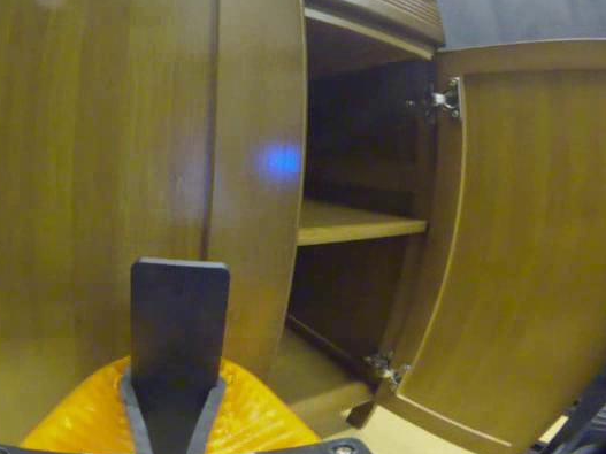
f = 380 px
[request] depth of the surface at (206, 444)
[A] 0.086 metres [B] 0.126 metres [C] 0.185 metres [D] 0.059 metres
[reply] A
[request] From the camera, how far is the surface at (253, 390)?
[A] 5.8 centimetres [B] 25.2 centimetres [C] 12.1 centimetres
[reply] C
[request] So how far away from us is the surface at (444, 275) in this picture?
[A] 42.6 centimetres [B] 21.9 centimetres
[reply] A
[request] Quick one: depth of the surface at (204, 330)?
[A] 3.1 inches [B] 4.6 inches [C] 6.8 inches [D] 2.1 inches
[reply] B
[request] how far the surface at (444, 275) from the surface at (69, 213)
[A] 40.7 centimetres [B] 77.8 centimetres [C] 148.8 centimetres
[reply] A
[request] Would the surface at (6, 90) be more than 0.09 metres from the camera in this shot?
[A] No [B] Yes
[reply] B
